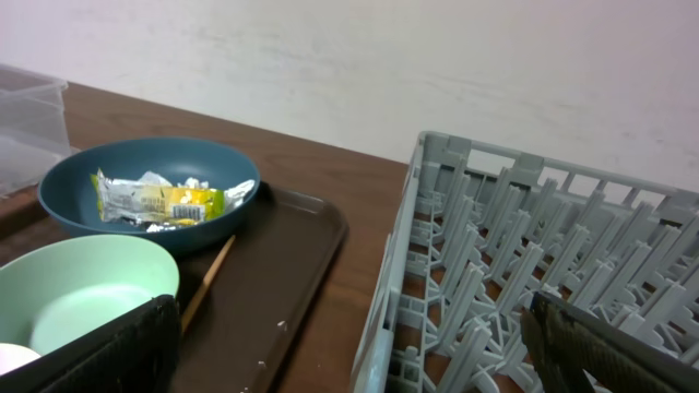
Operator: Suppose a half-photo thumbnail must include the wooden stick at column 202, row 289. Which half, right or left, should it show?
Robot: Left.
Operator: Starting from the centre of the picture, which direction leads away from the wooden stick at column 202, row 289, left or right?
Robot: Right.
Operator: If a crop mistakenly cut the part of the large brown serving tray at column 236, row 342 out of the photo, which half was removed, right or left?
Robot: Left.
